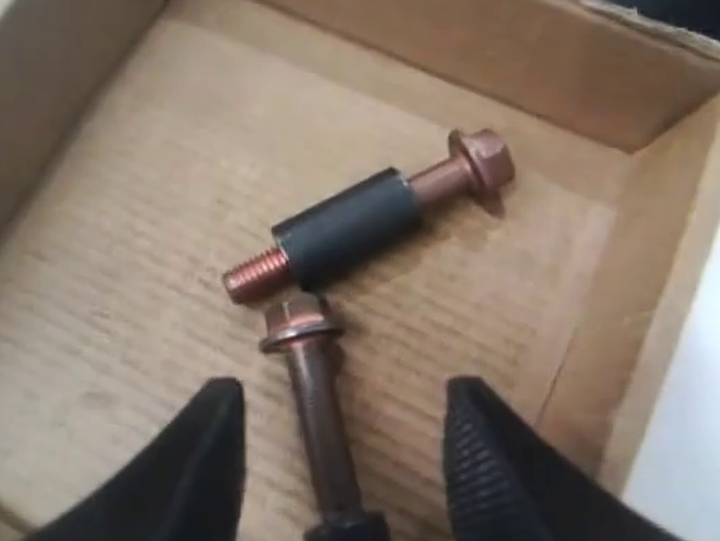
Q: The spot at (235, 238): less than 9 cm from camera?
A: no
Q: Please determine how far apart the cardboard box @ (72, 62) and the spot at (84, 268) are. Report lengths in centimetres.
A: ~5.3 cm
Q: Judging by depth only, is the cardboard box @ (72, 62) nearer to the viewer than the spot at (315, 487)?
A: no
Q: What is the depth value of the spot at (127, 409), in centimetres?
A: ~16.5 cm
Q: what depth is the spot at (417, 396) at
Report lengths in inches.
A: ~6.4 in
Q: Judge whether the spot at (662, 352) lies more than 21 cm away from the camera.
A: no
